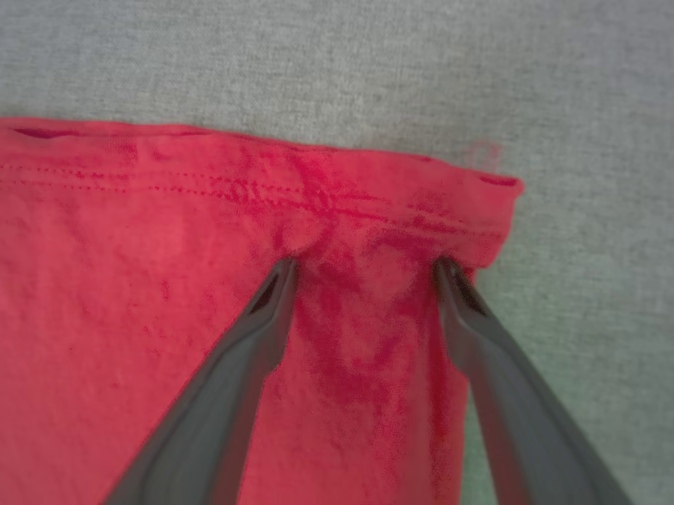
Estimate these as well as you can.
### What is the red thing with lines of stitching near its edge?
a piece of cloth, probably a garment

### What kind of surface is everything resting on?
a plain grey, fabric-like surface

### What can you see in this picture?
red fabric, two gripper fingers, grey surface

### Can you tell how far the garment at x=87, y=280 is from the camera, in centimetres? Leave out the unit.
12.6

